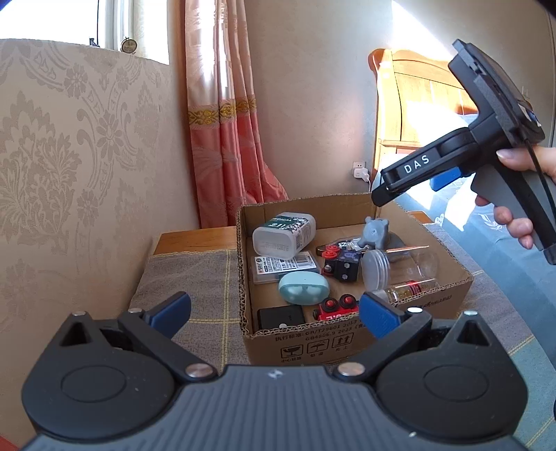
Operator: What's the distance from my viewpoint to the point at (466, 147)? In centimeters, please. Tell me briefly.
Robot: The distance between the lens and the point at (466, 147) is 14.8 cm.
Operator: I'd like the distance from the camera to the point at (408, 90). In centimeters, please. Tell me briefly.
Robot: Looking through the camera, the point at (408, 90) is about 114.0 cm away.
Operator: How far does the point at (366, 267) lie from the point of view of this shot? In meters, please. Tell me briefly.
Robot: Measured from the camera, the point at (366, 267) is 0.298 m away.
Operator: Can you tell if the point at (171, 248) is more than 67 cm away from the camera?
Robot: No.
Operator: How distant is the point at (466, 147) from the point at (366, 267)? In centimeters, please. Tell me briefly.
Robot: Measured in 3D, the distance from the point at (366, 267) to the point at (466, 147) is 18.7 cm.
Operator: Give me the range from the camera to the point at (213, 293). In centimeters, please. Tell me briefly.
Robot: The point at (213, 293) is at a depth of 33.6 cm.
